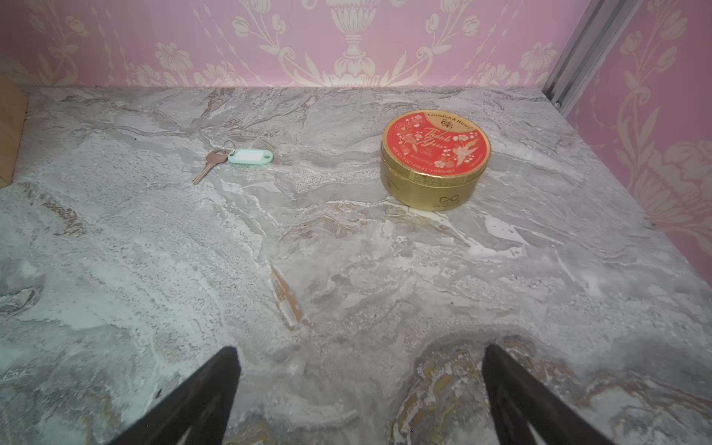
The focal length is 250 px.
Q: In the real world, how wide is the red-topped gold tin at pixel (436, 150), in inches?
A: Roughly 3.5 in.
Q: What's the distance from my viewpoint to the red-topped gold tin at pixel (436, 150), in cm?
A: About 22.3 cm.
